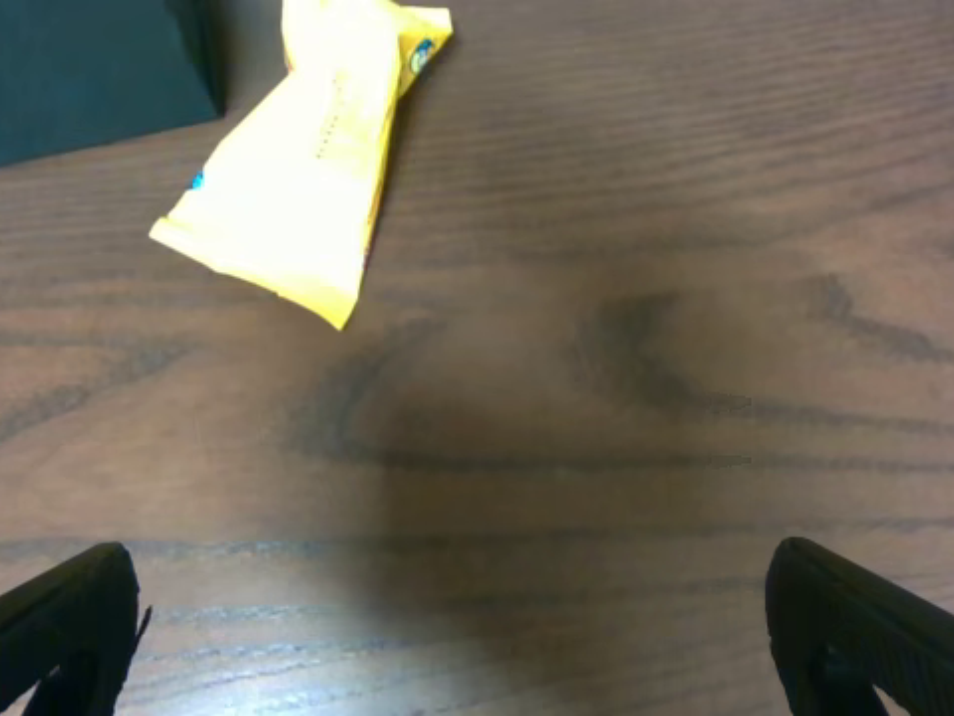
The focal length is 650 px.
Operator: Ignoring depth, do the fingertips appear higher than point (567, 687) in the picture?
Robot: Yes.
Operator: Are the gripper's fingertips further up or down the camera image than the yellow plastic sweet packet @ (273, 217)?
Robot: Down.
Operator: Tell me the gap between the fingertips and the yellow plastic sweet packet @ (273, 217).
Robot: Approximately 14.4 cm.
